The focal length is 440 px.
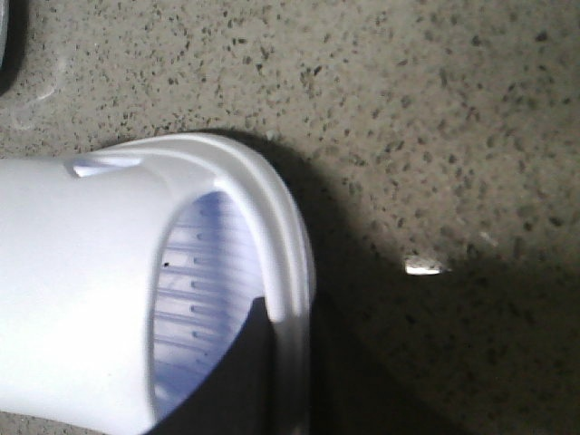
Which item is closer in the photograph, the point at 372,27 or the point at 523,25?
the point at 523,25

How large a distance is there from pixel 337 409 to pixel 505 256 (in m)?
0.062

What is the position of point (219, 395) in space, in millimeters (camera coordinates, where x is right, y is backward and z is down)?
(-12, -71, 30)

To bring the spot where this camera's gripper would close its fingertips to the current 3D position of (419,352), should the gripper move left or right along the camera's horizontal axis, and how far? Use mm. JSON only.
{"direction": "right", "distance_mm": 33}

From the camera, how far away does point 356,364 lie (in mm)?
80

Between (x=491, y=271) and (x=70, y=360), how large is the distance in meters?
0.115

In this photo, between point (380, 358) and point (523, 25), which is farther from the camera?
point (380, 358)

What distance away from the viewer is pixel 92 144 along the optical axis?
0.206m

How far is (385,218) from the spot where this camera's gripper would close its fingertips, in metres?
0.039

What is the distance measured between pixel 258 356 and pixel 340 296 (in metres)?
0.053

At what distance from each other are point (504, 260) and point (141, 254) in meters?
0.093

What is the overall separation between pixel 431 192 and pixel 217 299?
0.248 feet

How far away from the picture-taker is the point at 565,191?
9.9 centimetres

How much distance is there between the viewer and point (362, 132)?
0.127 meters

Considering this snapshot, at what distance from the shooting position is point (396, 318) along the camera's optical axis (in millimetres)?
122

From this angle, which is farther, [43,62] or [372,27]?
[43,62]

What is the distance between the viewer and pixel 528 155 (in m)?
0.103

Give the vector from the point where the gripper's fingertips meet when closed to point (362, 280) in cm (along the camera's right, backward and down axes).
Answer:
(1.9, -1.1, -1.1)

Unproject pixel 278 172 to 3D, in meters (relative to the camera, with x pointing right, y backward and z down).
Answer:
(-0.005, -0.145, -0.012)

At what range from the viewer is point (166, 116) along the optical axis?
17.7 cm

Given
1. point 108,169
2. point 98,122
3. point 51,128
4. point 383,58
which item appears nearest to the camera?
point 383,58

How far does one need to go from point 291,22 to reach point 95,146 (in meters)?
0.115

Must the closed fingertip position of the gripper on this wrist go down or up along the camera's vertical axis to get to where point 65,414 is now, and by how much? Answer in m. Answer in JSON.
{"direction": "down", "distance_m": 0.030}

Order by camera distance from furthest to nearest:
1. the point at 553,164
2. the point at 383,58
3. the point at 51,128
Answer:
the point at 51,128
the point at 383,58
the point at 553,164

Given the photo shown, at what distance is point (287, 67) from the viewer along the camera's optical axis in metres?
0.142

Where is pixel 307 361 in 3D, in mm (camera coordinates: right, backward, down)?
(3, -82, 28)

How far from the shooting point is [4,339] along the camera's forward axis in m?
0.133
